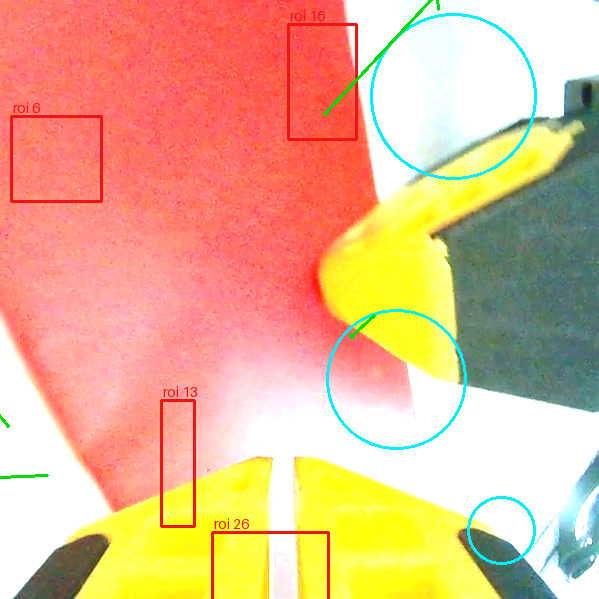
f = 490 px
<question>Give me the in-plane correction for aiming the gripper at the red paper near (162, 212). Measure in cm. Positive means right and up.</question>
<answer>[-2.5, 4.4]</answer>
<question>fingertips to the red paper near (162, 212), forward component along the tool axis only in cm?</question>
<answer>2.8</answer>
